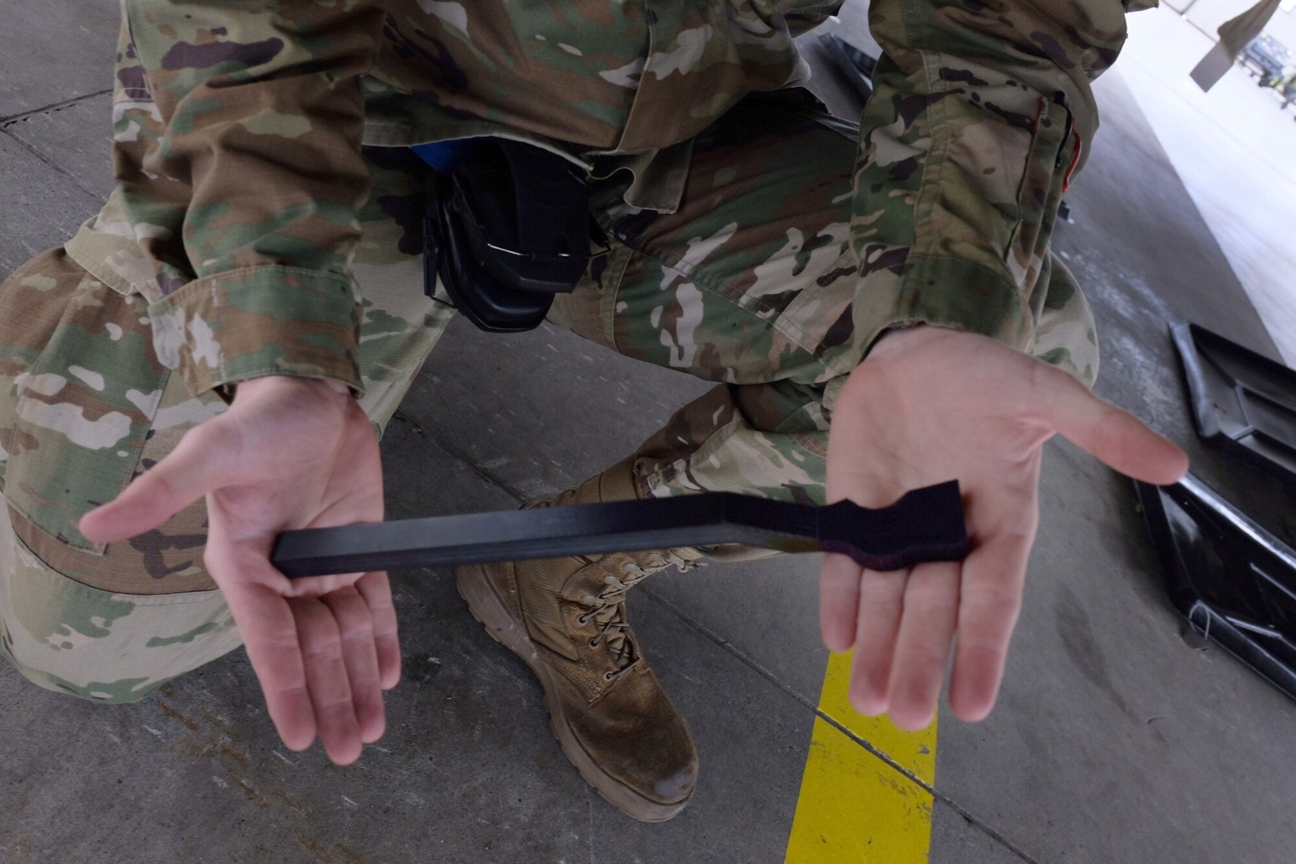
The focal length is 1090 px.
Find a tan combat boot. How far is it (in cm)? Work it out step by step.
Location: (592, 659)
Edges: (530, 503), (657, 820)
Size in pixels = √((657 - 530)² + (820 - 503)²) = 341 px
Real size ≈ 31.1 cm
Depth = focal length × real size / size in pixels = 1090 × 31.1 / 341 = 99.4 cm
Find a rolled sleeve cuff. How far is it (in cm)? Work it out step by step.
Location: (260, 328)
Edges: (154, 331), (359, 326)
Size in pixels = √((359 - 154)² + (331 - 326)²) = 205 px
Real size ≈ 12.4 cm
Depth = focal length × real size / size in pixels = 1090 × 12.4 / 205 = 65.9 cm
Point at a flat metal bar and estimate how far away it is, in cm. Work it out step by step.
Location: (639, 532)
Edges: (276, 548), (960, 522)
Size in pixels = √((960 - 276)² + (548 - 522)²) = 684 px
Real size ≈ 41.4 cm
Depth = focal length × real size / size in pixels = 1090 × 41.4 / 684 = 66.0 cm
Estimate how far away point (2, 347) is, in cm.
79.8
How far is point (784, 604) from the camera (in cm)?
120.5
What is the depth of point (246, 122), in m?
0.67
